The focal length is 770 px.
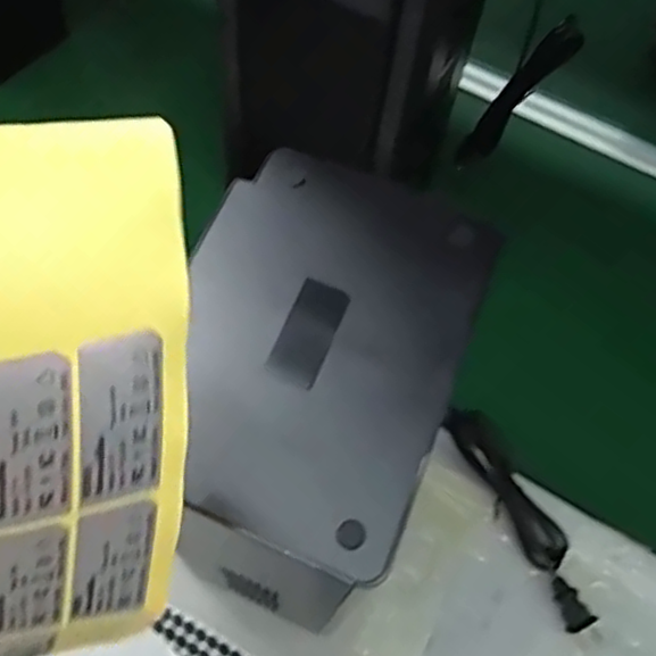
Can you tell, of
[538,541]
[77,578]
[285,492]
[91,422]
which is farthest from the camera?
[538,541]

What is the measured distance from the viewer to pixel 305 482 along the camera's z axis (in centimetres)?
34.3

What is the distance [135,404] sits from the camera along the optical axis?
21.1 cm

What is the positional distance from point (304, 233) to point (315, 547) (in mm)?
152

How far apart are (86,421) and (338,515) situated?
0.522ft

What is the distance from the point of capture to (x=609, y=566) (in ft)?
2.214

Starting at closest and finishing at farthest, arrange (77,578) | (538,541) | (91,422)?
(91,422) → (77,578) → (538,541)

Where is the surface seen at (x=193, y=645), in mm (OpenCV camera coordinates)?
(-108, 251, 630)

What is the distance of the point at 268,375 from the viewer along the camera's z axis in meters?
0.360

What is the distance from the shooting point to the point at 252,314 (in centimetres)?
37.3

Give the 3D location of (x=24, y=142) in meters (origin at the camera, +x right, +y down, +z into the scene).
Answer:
(-0.072, -0.044, 0.174)

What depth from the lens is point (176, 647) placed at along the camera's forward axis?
2.058 feet

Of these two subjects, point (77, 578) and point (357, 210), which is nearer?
point (77, 578)

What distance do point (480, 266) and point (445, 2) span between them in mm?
259

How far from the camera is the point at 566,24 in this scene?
1.985 feet

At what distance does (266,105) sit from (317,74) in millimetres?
52

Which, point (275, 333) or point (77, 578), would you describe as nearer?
point (77, 578)

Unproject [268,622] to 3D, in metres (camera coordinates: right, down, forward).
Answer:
(-0.049, 0.236, 0.640)

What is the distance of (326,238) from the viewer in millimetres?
391

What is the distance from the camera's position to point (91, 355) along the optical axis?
19.6cm

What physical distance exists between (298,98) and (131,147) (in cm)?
49.0

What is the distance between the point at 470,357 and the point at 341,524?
71.6 cm

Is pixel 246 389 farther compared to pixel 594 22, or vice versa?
pixel 594 22
